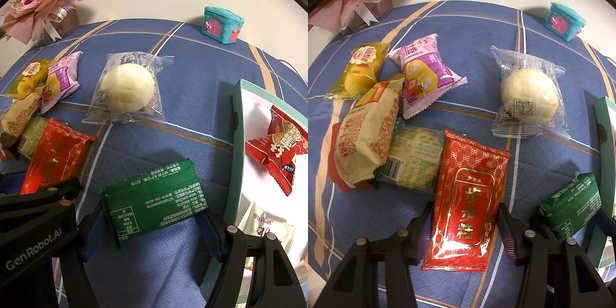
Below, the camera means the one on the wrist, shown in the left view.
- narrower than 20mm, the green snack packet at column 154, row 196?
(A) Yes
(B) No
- B
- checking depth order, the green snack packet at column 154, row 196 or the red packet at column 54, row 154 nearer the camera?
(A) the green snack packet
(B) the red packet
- A
